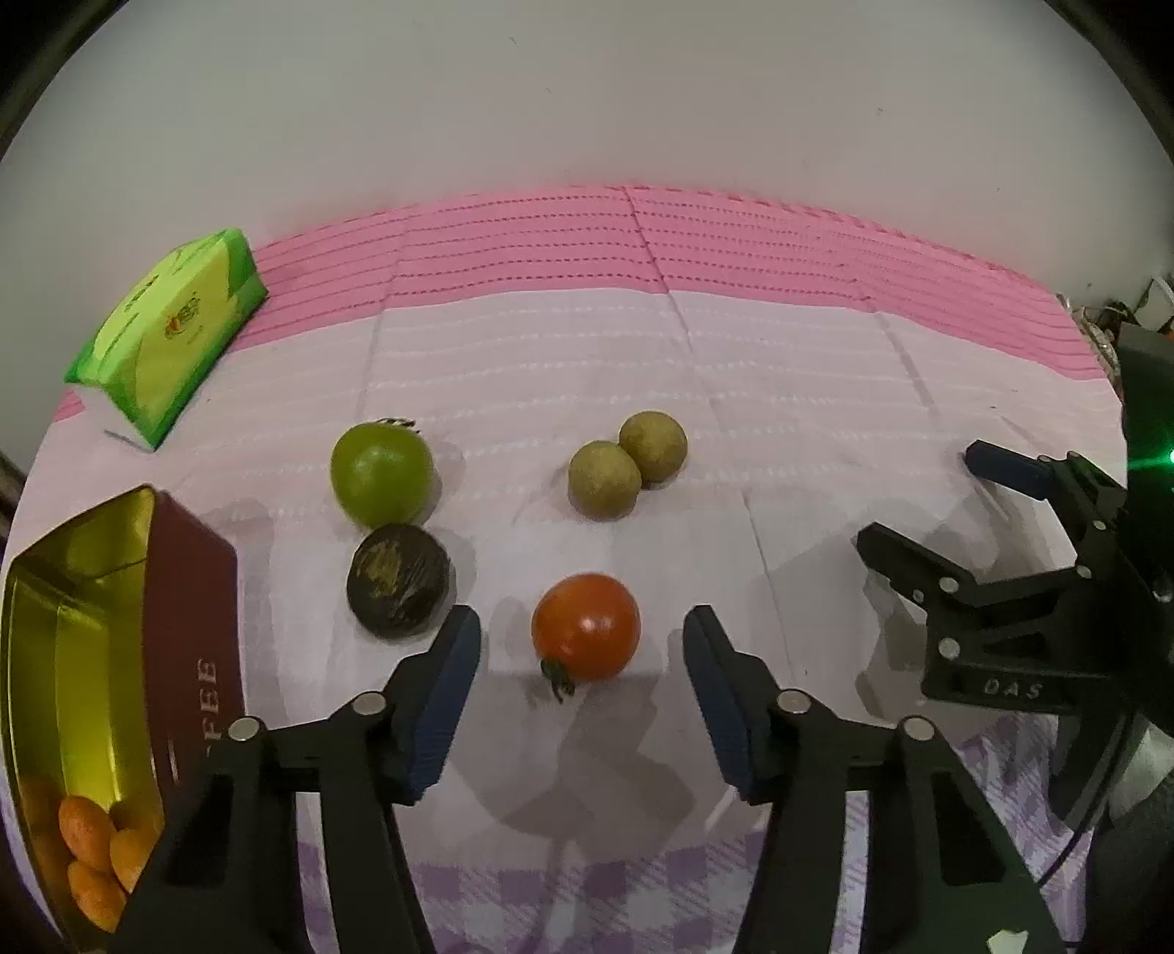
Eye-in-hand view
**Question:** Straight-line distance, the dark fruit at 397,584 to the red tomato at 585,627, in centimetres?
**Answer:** Somewhere around 5.6 cm.

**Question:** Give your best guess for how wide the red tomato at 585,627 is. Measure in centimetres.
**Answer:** Looks like 3.0 cm.

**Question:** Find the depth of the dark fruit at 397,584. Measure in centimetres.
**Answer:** The dark fruit at 397,584 sits about 12.3 cm away.

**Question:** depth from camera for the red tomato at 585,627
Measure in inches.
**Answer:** 4.6 in.

